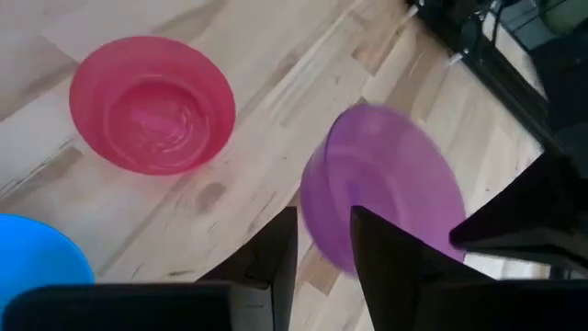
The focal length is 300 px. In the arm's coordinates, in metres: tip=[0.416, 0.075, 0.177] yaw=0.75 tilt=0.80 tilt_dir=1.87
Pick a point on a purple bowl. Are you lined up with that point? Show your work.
Purple bowl: pixel (378, 169)
Going straight down, the gripper lands at: (227, 251)
Error right in the image ≈ 0.085 m
Error up in the image ≈ 0.055 m
Image right, in the arm's axes = (cos(yaw), sin(yaw)) = (cos(0.75), sin(0.75)) = (0.732, 0.682)
Image up, in the arm's axes = (-sin(yaw), cos(yaw)) = (-0.682, 0.732)
Move = error right · image right + error up · image up = 0.085 · (0.732, 0.682) + 0.055 · (-0.682, 0.732) = (0.025, 0.098) m
Goal = tip + move = (0.416, 0.075) + (0.025, 0.098) = (0.441, 0.173) m
Distance to move = √(0.025² + 0.098²) = 0.101 m
Lined up (within 0.02 m)? 0.101 ≥ 0.02, so no
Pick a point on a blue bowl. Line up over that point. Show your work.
Blue bowl: pixel (43, 260)
Going straight down, the gripper lands at: (227, 251)
Error right in the image ≈ -0.128 m
Error up in the image ≈ -0.012 m
Image right, in the arm's axes = (cos(yaw), sin(yaw)) = (cos(0.75), sin(0.75)) = (0.732, 0.682)
Image up, in the arm's axes = (-sin(yaw), cos(yaw)) = (-0.682, 0.732)
Move = error right · image right + error up · image up = -0.128 · (0.732, 0.682) + (-0.012) · (-0.682, 0.732) = (-0.086, -0.096) m
Goal = tip + move = (0.416, 0.075) + (-0.086, -0.096) = (0.330, -0.021) m
Distance to move = √((-0.086)² + (-0.096)²) = 0.129 m
Lined up to begin with (within 0.02 m)? 0.129 ≥ 0.02, so no
